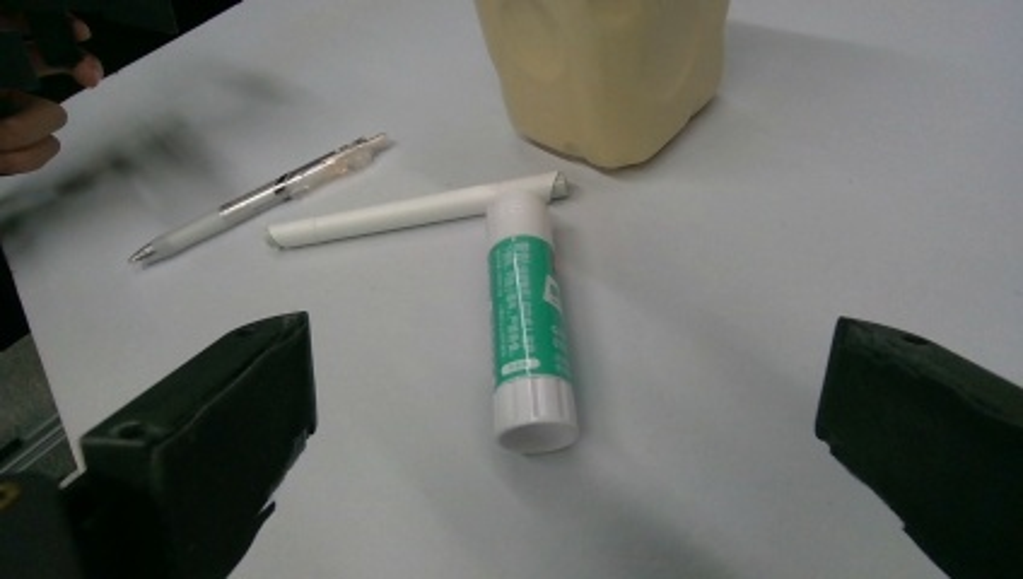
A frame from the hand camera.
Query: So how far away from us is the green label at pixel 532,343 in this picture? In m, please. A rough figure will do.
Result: Approx. 0.16 metres
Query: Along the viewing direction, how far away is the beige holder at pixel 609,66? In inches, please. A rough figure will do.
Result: Approx. 7 inches
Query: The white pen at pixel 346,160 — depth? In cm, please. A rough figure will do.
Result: Approx. 28 centimetres
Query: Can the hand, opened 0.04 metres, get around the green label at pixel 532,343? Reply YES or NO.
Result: YES
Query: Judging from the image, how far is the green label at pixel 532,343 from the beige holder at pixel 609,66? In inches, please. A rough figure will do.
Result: Approx. 4 inches
